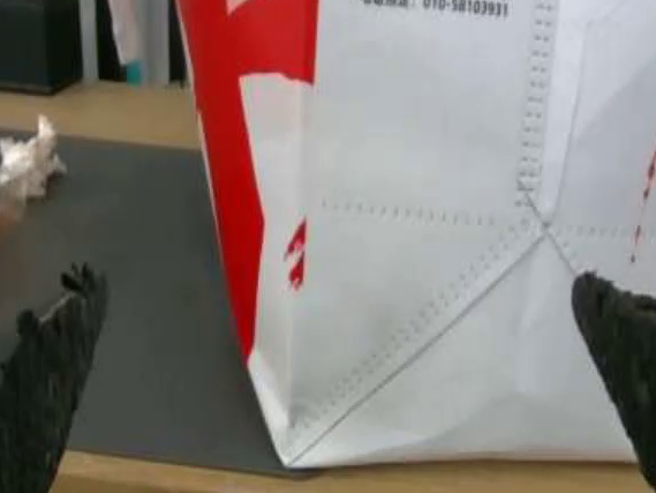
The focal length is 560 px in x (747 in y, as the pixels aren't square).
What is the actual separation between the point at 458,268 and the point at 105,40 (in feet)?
3.172

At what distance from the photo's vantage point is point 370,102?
8.29 inches

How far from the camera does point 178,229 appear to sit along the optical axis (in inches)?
17.75

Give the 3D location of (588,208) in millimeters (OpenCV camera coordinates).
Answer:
(103, -11, 228)

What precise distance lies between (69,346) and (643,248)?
22.7 cm

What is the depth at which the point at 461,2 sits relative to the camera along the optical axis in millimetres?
204

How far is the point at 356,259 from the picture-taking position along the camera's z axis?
0.741 ft

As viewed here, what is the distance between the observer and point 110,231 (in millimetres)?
430

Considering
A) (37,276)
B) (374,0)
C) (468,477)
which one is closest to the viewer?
(374,0)

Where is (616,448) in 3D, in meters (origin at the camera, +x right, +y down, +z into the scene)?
(0.130, 0.069, 0.257)

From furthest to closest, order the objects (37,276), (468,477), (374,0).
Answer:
1. (37,276)
2. (468,477)
3. (374,0)

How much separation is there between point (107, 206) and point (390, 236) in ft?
1.049

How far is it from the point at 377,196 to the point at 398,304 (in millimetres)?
35

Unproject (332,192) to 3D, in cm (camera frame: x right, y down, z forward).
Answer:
(0.1, -1.5, 21.9)

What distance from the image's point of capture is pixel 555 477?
25.6 centimetres

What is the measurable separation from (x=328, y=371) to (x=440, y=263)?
0.189 ft

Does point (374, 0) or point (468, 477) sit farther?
point (468, 477)

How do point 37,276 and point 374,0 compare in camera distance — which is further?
point 37,276

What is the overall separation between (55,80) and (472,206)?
2.317 ft

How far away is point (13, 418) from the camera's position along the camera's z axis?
8.6cm

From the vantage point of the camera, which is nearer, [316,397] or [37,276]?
[316,397]

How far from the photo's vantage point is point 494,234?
226mm

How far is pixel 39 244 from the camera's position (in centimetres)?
39.8
